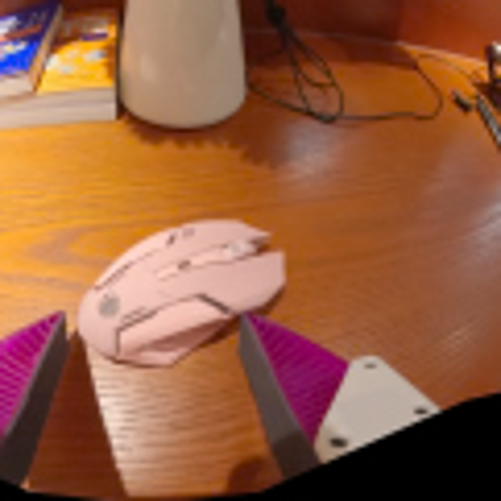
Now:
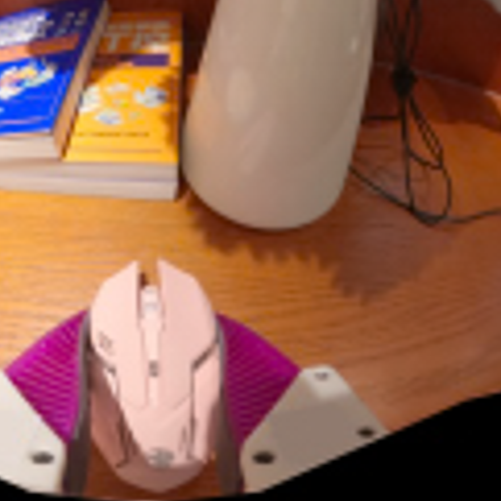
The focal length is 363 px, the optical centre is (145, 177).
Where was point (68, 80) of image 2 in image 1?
[36, 47]
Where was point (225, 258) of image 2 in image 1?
[156, 150]
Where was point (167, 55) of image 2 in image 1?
[107, 33]
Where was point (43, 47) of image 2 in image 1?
[17, 34]
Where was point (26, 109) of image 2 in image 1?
[8, 64]
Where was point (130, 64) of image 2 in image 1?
[80, 40]
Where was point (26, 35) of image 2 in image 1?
[3, 29]
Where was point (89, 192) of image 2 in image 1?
[54, 122]
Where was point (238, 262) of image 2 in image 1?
[166, 151]
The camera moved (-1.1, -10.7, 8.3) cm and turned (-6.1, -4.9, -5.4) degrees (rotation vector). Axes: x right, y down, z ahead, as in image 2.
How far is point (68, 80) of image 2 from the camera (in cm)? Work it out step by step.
In image 1: (36, 47)
Lens distortion: too large to triangulate
Depth ~ 24.9 cm
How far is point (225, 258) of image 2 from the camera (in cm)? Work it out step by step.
In image 1: (156, 150)
Lens distortion: small
Corrected for the turn = (156, 150) rotated by (6.1, 4.9, 5.4) degrees = (192, 113)
Shift in y = 113 - 258 = -145 px
Pixels from centre = 113 - 177 = -64 px
Depth = (focal length * move down - pixels from centre * move ahead) / shift = (363 * (-10.7) - (-64) * 8.3) / (-145) = (-3884.1 - (-531.2)) / (-145) = -3352.9 / (-145) = 23.1 cm
